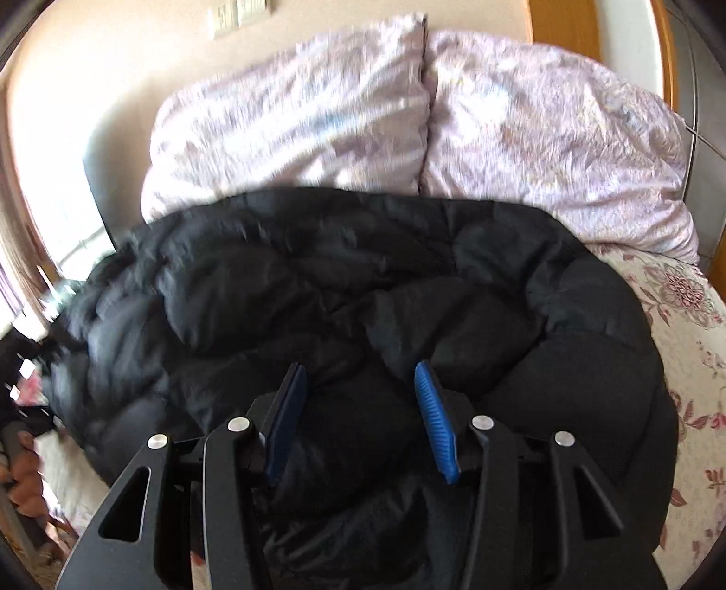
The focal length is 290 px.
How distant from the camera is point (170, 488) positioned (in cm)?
4.7

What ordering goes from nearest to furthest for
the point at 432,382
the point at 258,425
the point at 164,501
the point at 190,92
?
the point at 164,501 < the point at 258,425 < the point at 432,382 < the point at 190,92

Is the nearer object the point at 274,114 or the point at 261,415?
the point at 261,415

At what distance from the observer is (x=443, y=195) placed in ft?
1.255

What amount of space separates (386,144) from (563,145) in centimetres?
26.0

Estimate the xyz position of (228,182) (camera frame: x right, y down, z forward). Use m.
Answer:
(-0.232, -0.195, 0.428)

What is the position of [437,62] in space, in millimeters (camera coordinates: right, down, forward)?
(115, -360, 320)

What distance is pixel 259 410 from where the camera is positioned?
0.278ft

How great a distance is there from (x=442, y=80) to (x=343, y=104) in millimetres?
156

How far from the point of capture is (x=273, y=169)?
40.1cm

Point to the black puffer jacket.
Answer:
(362, 320)

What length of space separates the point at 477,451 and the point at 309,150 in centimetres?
41.8

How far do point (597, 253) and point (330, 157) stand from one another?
411 millimetres

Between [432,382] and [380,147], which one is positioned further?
[380,147]

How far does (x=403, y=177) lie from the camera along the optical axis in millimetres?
376

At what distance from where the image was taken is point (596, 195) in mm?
291

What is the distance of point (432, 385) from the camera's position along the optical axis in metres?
0.099

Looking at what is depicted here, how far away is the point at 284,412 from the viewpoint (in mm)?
86
